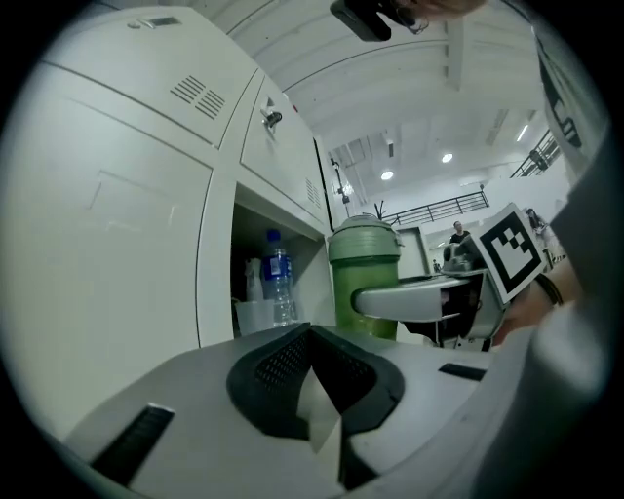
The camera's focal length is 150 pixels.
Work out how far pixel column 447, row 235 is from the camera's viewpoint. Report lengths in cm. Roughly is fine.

450 cm.

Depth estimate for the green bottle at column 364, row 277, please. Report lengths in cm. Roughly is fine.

14 cm.

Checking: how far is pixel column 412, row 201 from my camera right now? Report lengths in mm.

4842 mm.

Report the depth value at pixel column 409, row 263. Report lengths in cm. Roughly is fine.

33 cm.

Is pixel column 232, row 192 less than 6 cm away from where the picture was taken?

No.

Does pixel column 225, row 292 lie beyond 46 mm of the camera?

Yes.

